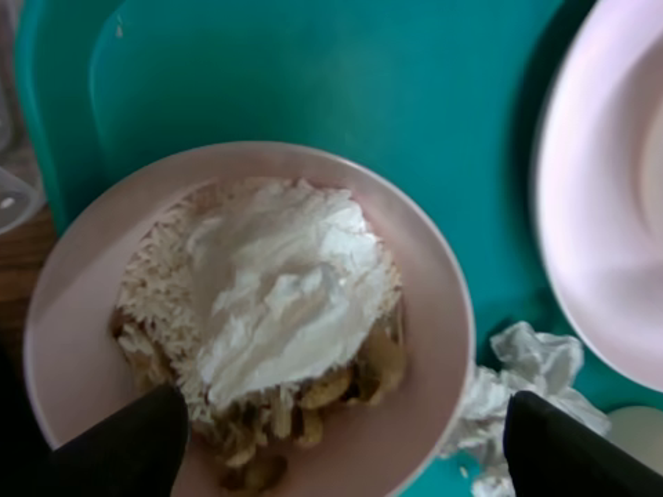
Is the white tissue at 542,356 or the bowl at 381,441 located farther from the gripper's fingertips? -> the white tissue
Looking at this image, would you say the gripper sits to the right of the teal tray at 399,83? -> no
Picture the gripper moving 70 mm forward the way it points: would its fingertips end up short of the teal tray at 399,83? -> yes
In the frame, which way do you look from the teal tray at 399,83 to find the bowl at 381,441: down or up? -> down
